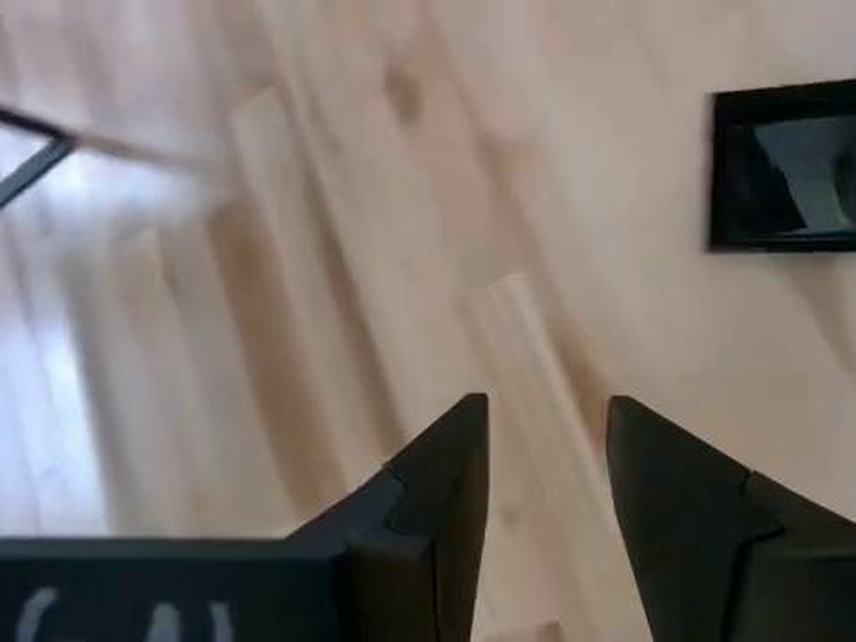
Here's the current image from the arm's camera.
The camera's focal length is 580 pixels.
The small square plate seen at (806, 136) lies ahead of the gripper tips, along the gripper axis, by 0.132 m.
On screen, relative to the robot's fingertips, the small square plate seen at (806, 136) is higher.
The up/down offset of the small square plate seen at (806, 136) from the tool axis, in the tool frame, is 0.049 m up.
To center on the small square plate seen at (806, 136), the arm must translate right.
